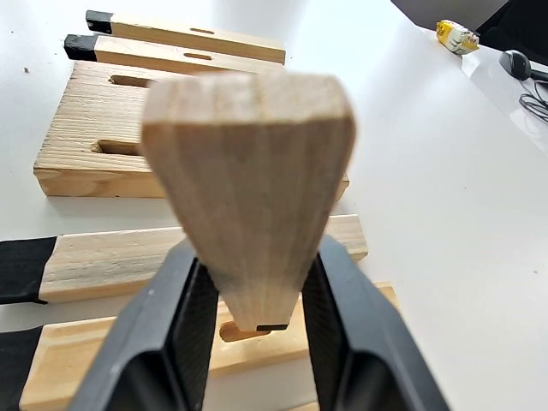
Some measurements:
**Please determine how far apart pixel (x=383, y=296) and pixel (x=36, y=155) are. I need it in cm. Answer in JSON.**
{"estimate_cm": 24.8}

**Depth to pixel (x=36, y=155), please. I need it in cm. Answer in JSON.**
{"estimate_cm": 19.2}

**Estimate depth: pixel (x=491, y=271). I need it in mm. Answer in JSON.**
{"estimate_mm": 236}

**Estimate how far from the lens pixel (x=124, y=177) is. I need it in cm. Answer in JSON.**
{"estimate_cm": 17.8}

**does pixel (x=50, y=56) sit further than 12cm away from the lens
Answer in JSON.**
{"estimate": true}

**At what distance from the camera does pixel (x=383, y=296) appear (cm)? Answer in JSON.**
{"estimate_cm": 6.2}

